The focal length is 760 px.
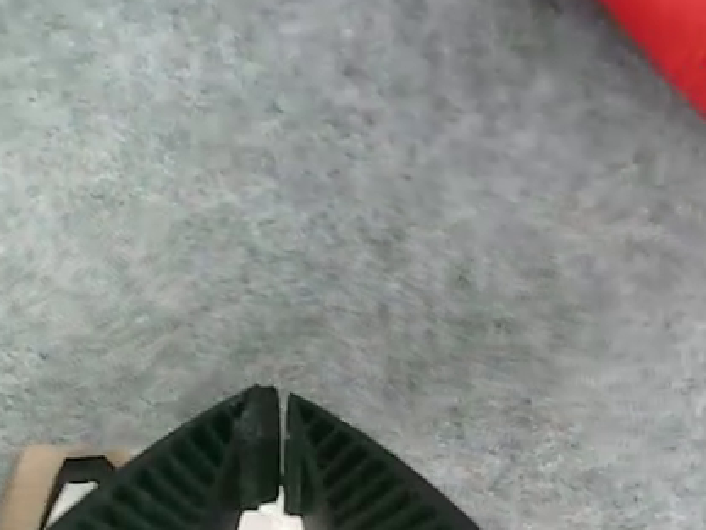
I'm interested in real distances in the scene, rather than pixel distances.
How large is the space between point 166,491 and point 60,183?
0.119m

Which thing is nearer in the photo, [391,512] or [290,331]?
[391,512]

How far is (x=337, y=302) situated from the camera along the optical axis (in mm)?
209

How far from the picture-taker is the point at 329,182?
196 mm

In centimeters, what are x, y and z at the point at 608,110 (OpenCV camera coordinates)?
(6.2, -3.7, 18.8)

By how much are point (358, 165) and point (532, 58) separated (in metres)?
0.048

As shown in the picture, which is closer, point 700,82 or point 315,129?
point 700,82

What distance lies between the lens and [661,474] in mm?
233

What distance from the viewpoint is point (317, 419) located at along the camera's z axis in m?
0.124

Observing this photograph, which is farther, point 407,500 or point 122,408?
point 122,408

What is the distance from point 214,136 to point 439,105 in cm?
5.6

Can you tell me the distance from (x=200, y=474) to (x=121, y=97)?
11.2cm

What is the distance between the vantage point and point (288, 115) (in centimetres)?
18.9

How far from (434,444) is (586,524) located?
0.056 metres

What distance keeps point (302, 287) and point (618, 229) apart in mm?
84

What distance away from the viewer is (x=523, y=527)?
0.240 metres

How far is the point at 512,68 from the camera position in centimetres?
18.4

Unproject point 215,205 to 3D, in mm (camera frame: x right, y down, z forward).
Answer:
(-36, -15, 197)

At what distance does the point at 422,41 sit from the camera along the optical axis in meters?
0.181

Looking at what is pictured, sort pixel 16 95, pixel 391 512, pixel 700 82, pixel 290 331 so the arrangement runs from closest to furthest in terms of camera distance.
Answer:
pixel 391 512
pixel 700 82
pixel 16 95
pixel 290 331

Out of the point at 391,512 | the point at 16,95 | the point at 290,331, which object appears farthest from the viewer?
the point at 290,331

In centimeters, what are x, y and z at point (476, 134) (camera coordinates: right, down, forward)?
(3.0, -3.2, 19.0)

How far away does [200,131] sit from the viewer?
19.0 cm
